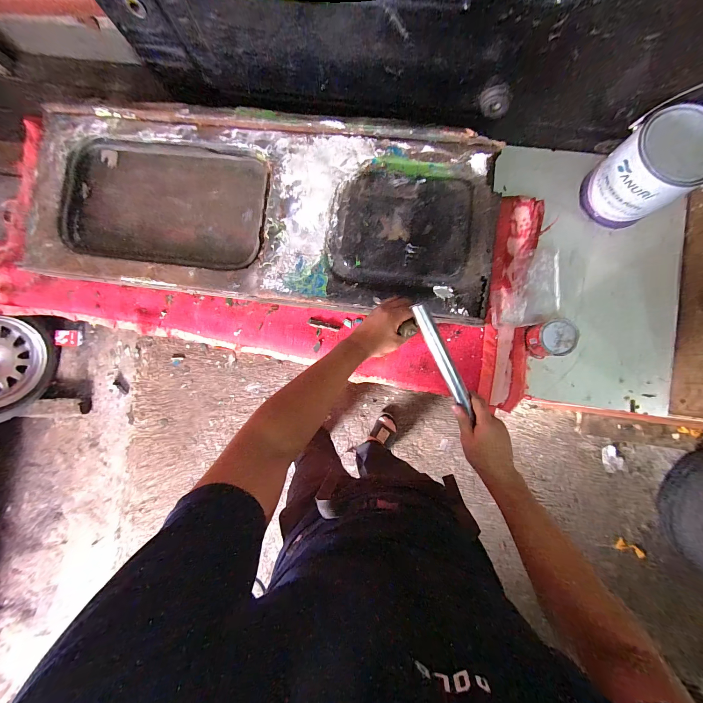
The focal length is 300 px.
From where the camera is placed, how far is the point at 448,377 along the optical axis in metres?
0.474

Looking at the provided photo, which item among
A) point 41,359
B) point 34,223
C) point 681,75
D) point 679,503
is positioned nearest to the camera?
point 681,75

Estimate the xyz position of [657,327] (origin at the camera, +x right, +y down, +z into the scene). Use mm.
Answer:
(646, -51, 624)

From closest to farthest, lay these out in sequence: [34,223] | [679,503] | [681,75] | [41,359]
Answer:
[681,75], [34,223], [679,503], [41,359]

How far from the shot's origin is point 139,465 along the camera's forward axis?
1345mm

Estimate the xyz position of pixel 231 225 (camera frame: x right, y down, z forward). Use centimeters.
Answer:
(-25.7, -27.1, 63.4)

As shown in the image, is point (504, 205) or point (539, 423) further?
point (539, 423)

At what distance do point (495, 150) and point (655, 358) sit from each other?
0.551m

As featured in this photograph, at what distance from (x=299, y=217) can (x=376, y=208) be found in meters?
0.161

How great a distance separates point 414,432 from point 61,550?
1799 millimetres

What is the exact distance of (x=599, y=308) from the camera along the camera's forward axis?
0.628m

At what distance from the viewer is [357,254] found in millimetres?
606

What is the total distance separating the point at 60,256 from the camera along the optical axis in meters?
0.637

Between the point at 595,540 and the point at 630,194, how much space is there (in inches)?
51.60

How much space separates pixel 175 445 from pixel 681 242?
5.934 feet

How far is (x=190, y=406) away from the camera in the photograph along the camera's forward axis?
135.7 centimetres

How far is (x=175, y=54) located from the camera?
1.868ft

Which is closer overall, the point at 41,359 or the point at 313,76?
the point at 313,76

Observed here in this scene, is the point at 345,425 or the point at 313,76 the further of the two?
the point at 345,425

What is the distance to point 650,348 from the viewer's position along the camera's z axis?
0.627 m

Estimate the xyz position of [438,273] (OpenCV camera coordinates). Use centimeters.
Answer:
(17.5, -15.6, 59.3)

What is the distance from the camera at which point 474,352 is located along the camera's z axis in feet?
2.078

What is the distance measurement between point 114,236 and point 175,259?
141mm
